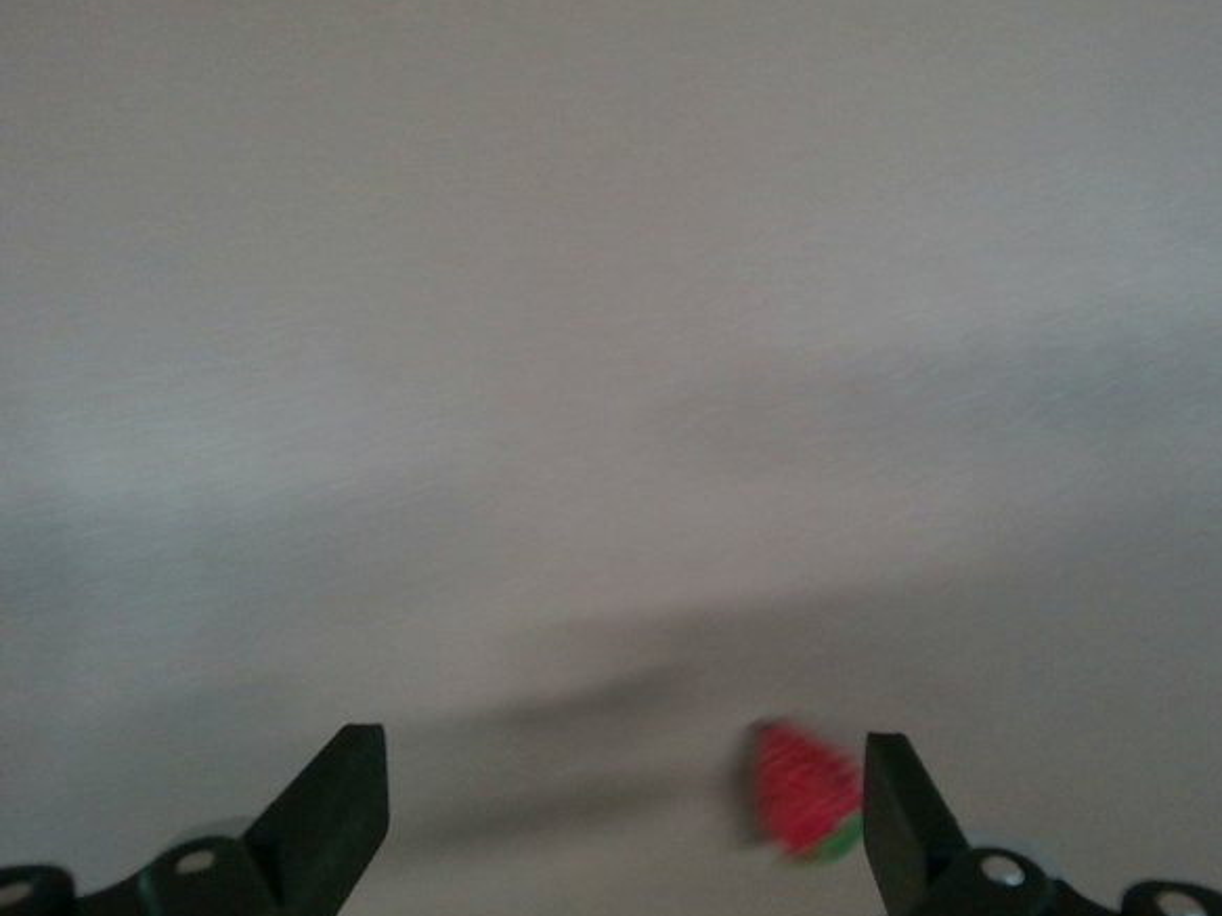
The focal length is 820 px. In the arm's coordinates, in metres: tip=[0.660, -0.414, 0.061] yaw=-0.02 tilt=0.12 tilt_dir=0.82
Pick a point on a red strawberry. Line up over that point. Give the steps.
Red strawberry: pixel (808, 784)
Where the gripper would land: (623, 691)
Gap right in the picture: about 0.048 m
Gap up in the picture: about -0.022 m
Picture right, in the arm's axes = (cos(yaw), sin(yaw)) = (cos(-0.02), sin(-0.02)) = (1.000, -0.020)
Picture up, in the arm's axes = (-sin(yaw), cos(yaw)) = (0.020, 1.000)
Move = gap right * picture right + gap up * picture up = 0.048 * (1.000, -0.020) + (-0.022) * (0.020, 1.000) = (0.048, -0.023) m
New position = tip + move = (0.660, -0.414) + (0.048, -0.023) = (0.708, -0.437) m
Length of the move = sqrt(0.048^2 + (-0.023)^2) = 0.053 m
Lined up to begin with (within 0.02 m)? 0.053 >= 0.02, so no
